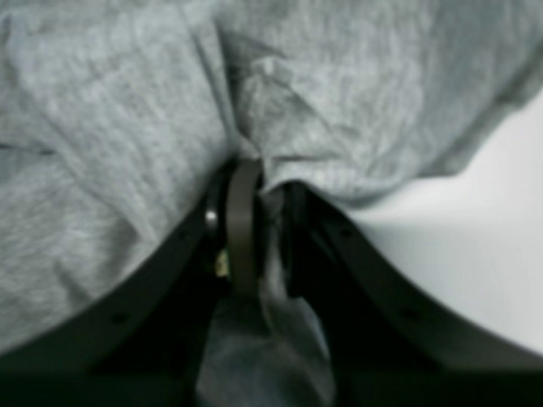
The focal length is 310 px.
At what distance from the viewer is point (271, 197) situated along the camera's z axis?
0.335 feet

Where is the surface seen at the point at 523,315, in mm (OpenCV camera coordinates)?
(98, 43, 120)

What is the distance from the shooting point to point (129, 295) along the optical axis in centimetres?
6.3

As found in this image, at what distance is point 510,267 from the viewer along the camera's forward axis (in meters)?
0.119

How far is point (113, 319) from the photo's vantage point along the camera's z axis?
57mm

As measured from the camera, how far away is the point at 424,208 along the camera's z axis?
0.405ft

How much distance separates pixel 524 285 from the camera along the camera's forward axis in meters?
0.119

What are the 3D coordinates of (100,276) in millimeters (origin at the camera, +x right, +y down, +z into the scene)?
(-72, 31, 130)

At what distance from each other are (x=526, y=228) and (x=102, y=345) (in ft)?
0.462

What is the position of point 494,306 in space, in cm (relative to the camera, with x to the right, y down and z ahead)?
(8.8, 4.1, 12.2)

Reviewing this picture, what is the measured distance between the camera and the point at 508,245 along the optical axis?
0.119 metres

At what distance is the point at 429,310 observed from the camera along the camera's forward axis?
5.9cm

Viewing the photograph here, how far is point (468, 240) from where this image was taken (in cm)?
12.2

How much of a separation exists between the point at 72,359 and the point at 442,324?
0.062 metres
